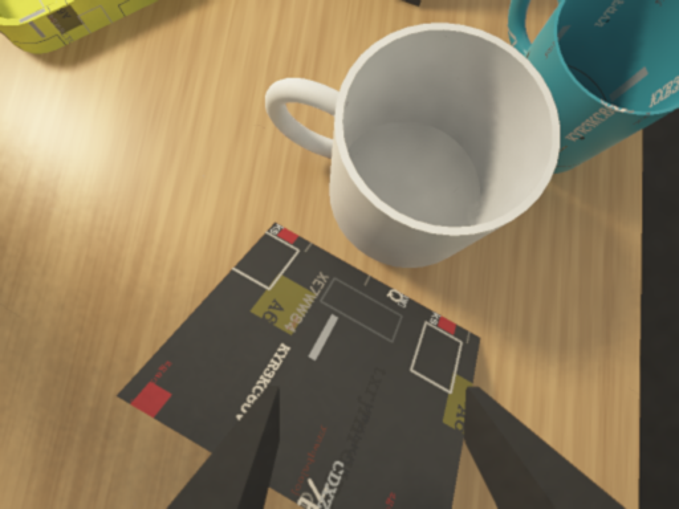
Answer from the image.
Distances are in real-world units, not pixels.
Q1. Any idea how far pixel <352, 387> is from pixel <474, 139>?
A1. 14.8 cm

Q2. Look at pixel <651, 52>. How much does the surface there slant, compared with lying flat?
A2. 88°

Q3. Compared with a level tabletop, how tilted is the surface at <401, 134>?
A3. 0°

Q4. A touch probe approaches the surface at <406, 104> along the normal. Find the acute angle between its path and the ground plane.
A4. 0°

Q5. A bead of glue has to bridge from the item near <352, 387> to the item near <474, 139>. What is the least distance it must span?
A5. 0.9 cm

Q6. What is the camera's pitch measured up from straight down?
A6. 11°

